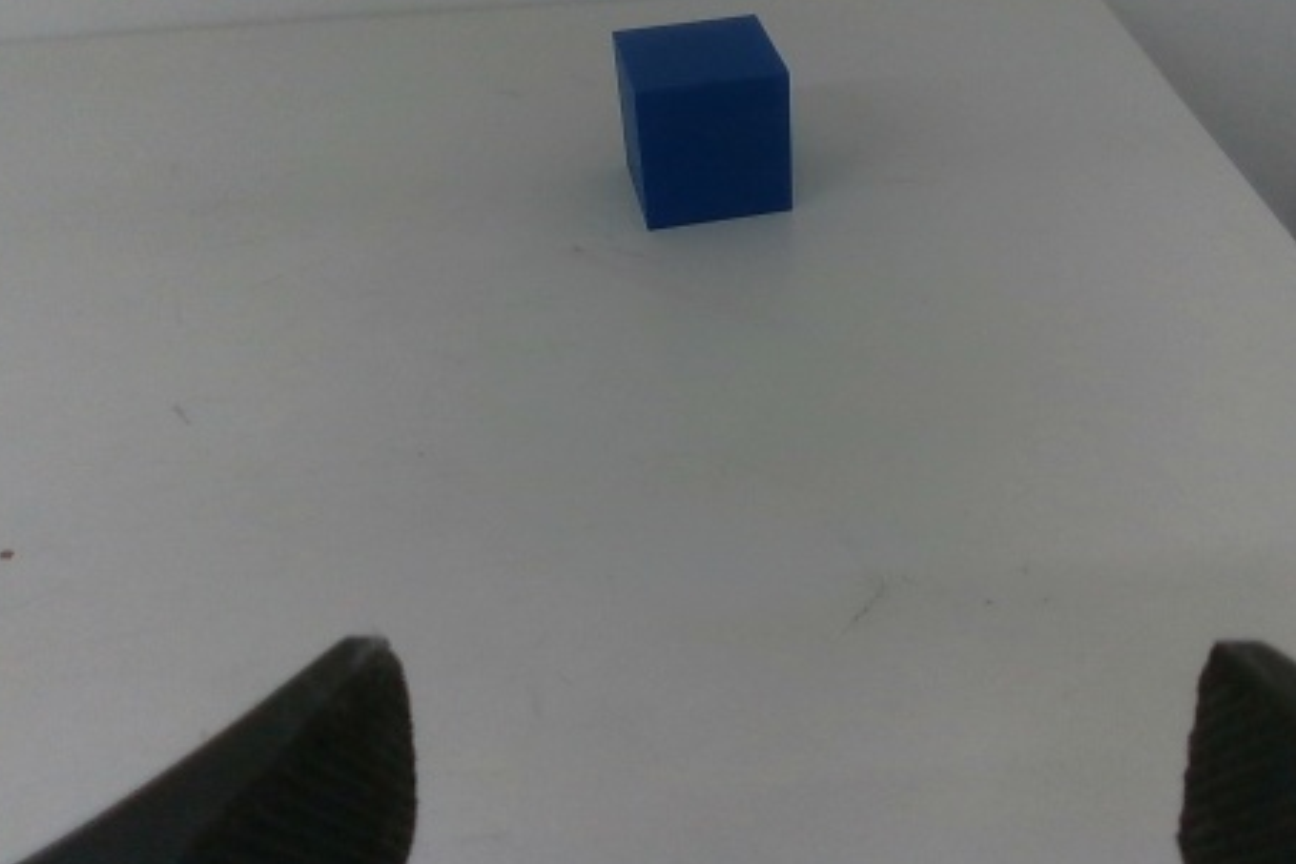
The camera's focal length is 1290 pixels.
Q: Is the blue cube near (708, 104) small enough across to fit a 0.04 meters opening? Return a boolean.
A: false
Q: What depth would a depth sensor at the camera report for the blue cube near (708, 104)? I need it in metres. Tell me briefly.
A: 0.422 meters, roughly.
